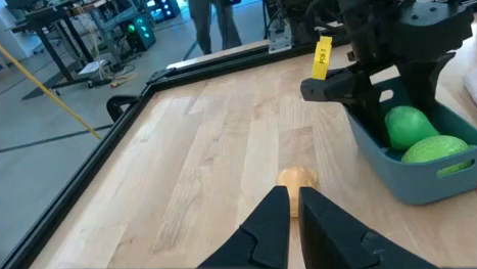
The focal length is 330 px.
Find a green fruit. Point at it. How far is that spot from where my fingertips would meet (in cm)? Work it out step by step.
Where the fingertips would meet: at (295, 204), depth ≈ 11.0 cm
Green fruit: at (411, 128), depth ≈ 32.0 cm
Forward = object depth − fingertip depth = 32.0 − 11.0 = 21.0 cm
Right of the fingertips ≈ 13.1 cm
Down from the fingertips ≈ -3.7 cm
Total distance = √(forward² + right² + down²) = √(21.0² + 13.1² + (-3.7)²) = 25.0 cm
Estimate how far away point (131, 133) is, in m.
0.618
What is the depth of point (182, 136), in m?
0.552
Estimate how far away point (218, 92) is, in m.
0.664
